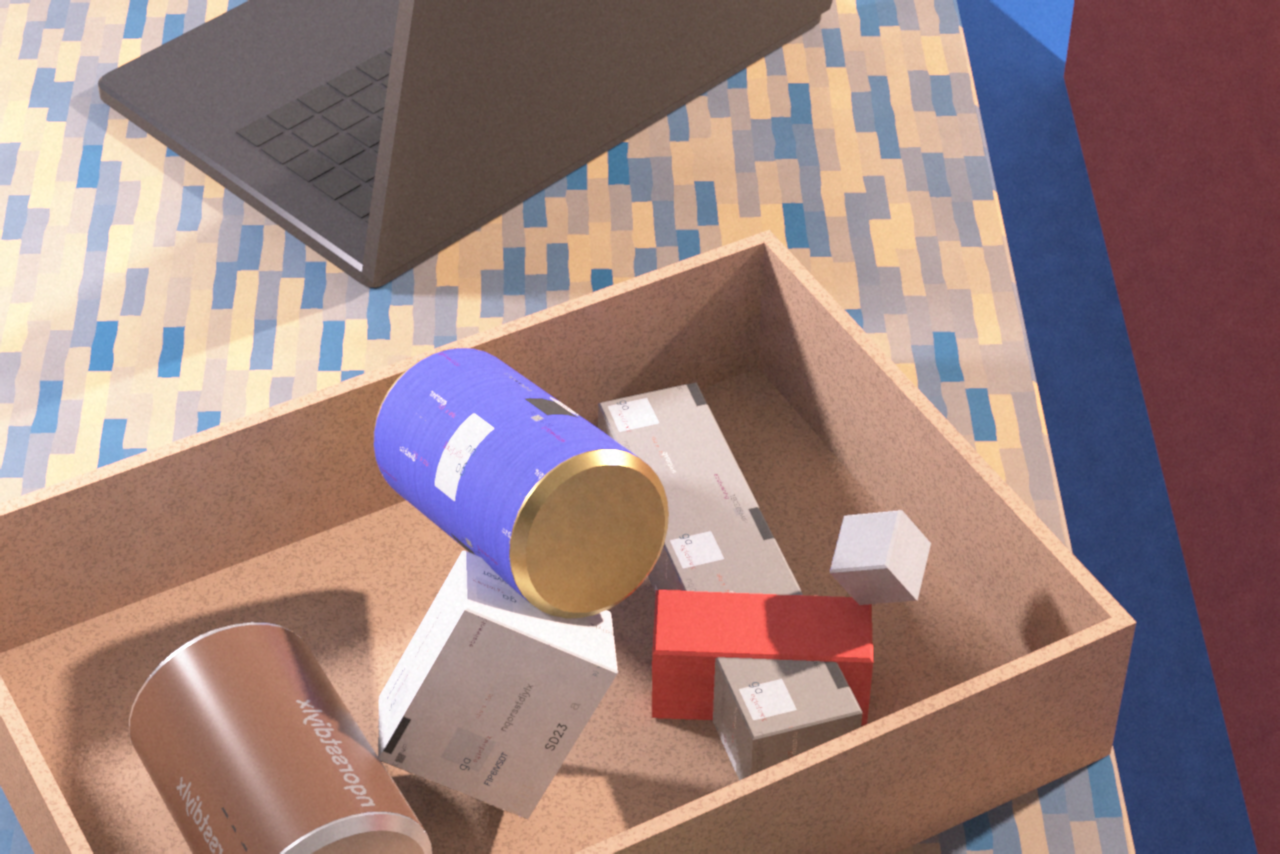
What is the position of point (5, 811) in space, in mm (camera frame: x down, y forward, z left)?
(145, 1039, 240)

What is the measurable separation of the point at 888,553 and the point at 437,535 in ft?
0.681

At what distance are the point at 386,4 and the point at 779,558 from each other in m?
0.459

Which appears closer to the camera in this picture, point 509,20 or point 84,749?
point 84,749

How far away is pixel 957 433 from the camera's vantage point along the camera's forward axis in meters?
1.086

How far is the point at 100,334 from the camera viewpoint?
123.8 centimetres

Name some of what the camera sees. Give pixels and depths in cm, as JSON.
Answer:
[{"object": "block", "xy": [752, 635], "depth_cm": 105.1}, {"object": "laptop", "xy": [447, 110], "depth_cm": 119.4}]

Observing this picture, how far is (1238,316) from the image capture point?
7.298 feet

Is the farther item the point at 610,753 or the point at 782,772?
the point at 610,753

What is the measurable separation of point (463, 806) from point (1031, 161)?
1915 millimetres

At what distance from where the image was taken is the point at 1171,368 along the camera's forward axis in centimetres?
246.8

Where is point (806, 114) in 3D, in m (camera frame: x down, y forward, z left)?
(-0.154, 1.361, -0.082)

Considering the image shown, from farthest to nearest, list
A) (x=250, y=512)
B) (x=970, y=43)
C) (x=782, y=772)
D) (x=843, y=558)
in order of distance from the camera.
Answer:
(x=970, y=43)
(x=250, y=512)
(x=843, y=558)
(x=782, y=772)

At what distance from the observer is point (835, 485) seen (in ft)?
3.828

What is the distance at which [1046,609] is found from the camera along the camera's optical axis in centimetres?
105.8

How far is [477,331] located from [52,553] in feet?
0.809

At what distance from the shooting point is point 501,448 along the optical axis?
100.4cm

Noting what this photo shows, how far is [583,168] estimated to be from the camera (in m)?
1.329
